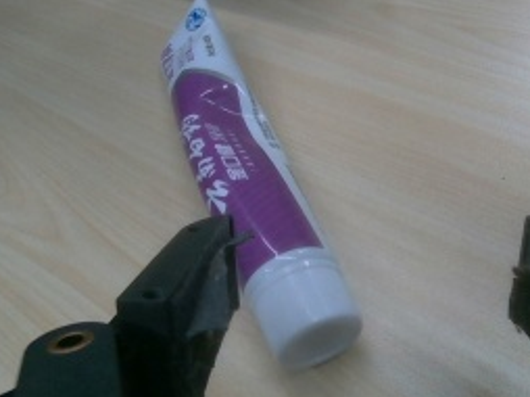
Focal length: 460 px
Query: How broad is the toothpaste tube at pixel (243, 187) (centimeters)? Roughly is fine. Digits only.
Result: 3
